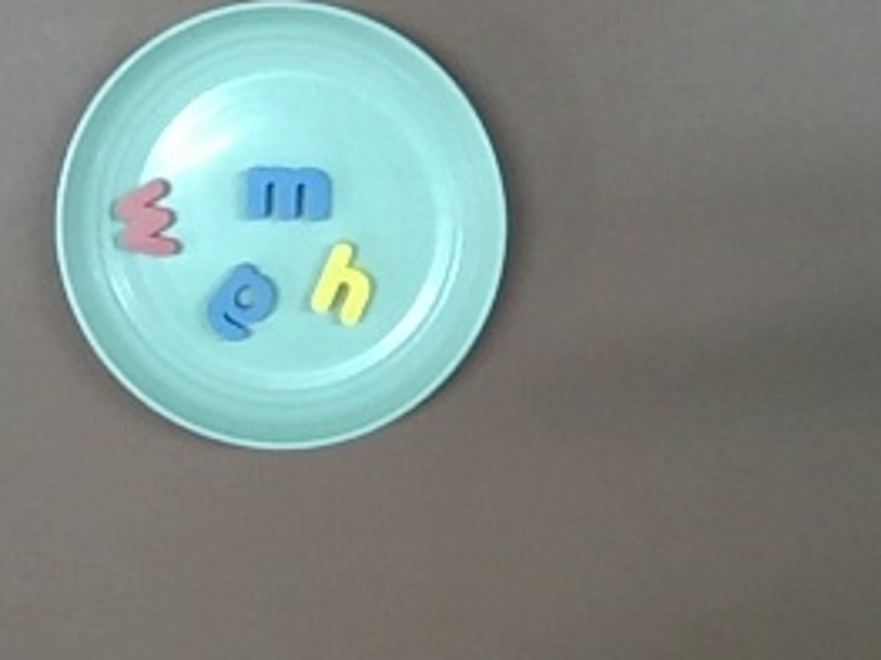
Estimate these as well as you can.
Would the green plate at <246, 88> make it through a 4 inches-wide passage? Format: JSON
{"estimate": false}
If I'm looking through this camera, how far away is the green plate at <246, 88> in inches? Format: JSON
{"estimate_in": 23.2}
